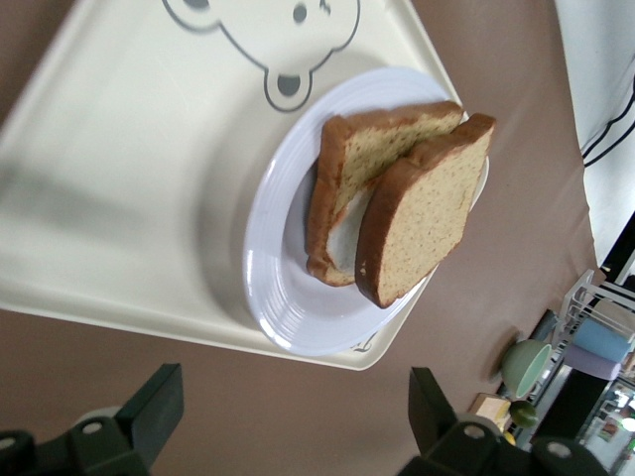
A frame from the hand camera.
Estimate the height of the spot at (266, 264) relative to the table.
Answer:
Its height is 1.0 inches.
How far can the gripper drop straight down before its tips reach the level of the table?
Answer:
The drop is 4.4 inches.
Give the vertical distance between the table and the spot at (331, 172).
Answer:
It's 1.5 inches up.
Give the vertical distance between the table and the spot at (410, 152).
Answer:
It's 1.8 inches up.
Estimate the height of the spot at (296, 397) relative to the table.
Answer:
Its height is 0.0 inches.
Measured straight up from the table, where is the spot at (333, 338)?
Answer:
It's 0.6 inches up.
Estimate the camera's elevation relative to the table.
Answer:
The camera is at 8.1 inches.
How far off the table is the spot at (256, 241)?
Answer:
It's 1.1 inches up.
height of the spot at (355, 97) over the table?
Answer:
Its height is 1.1 inches.
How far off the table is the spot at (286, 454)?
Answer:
Its height is 0.0 inches.
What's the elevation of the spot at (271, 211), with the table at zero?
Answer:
It's 1.1 inches up.
